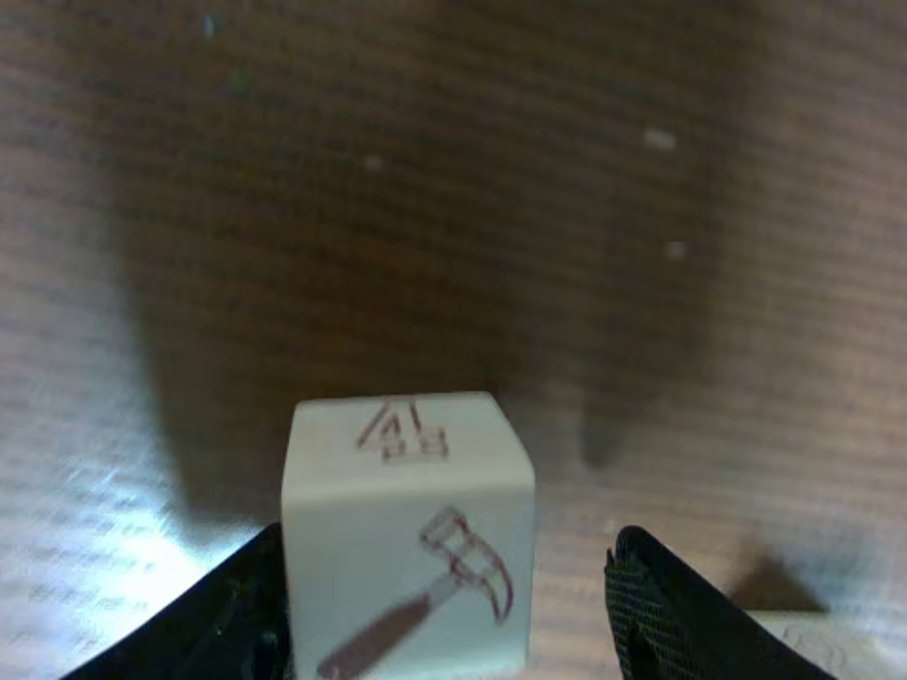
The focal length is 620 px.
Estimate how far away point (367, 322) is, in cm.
9.5
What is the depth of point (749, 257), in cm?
10.4
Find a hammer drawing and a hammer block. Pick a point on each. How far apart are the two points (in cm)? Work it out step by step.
Hammer drawing: pixel (479, 573), depth ≈ 7.5 cm
Hammer block: pixel (407, 512), depth ≈ 7.2 cm
Difference in the image plane ≈ 1.2 cm
Depth difference = 7.5 − 7.2 = 0.3 cm
Distance = √(difference in the image plane² + depth difference²) = √(1.2² + 0.3²) = 1.2 cm
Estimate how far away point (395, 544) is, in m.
0.073
